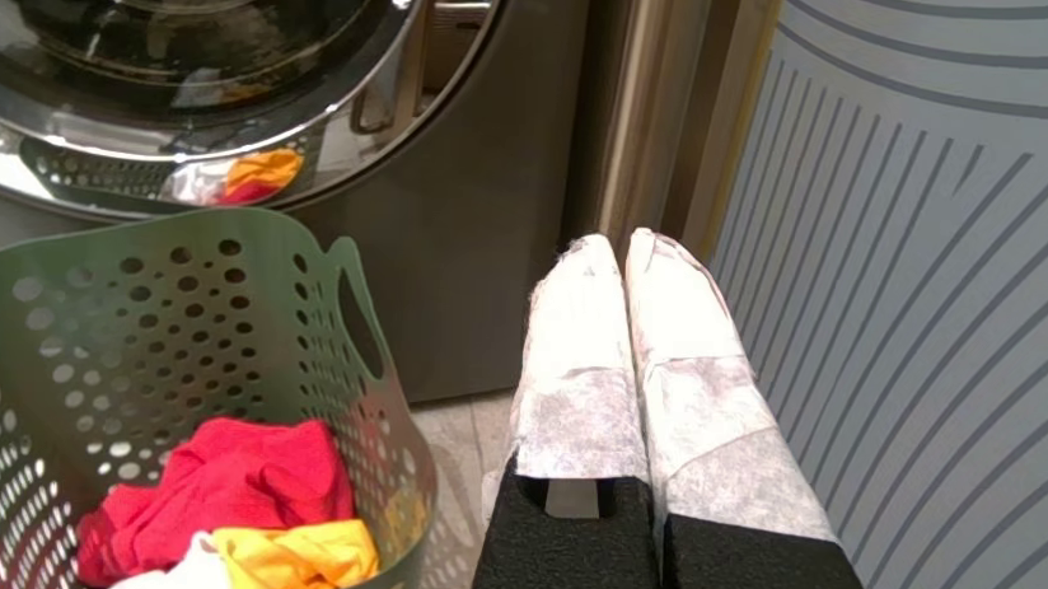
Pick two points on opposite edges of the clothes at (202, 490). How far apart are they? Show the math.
Actual span ≈ 23.7 cm
Opposite edges: (77, 526), (338, 452)
Span in pixels = √((338 − 77)² + (526 − 452)²) = 271 px
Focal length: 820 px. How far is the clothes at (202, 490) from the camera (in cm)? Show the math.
Depth = focal length × actual span / span in pixels = 820 × 23.7 / 271 = 71.7 cm
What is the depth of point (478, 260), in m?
0.83
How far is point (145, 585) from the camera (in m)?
0.62
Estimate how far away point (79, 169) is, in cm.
65.2
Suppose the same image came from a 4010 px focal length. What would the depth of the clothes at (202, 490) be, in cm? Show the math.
Depth = focal length × actual span / span in pixels = 4010 × 23.7 / 271 = 350.7 cm
